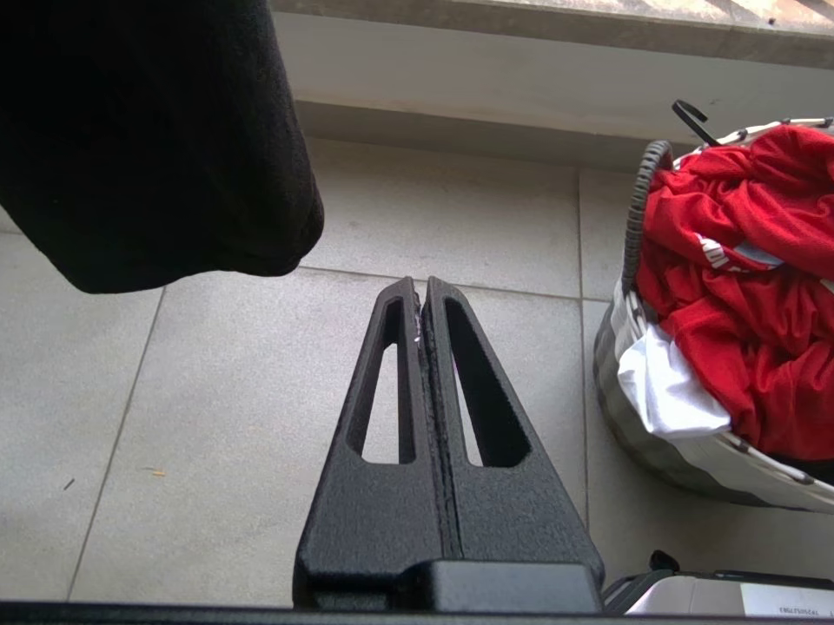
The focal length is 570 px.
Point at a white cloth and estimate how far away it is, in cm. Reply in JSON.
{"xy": [683, 413], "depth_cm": 39.1}
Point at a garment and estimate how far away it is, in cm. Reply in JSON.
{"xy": [783, 267], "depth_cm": 37.5}
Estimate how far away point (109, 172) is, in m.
0.179
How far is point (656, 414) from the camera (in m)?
0.396
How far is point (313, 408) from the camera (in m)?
0.730
